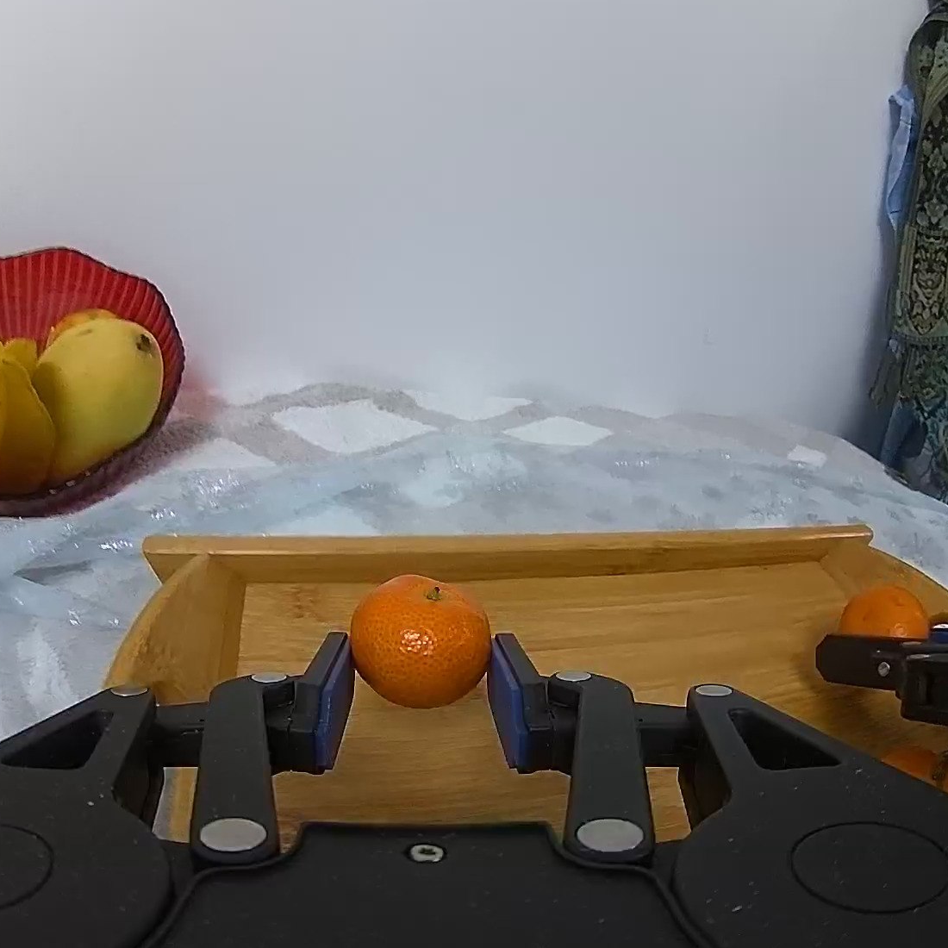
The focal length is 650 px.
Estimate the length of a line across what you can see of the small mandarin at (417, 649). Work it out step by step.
Actual span ≈ 3.1 cm
Opposite edges: (406, 708), (432, 579)
Apparent span = √((432 − 406)² + (708 − 579)²) = 132 px
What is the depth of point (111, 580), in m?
0.256
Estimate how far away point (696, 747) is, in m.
0.086
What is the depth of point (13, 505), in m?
0.286
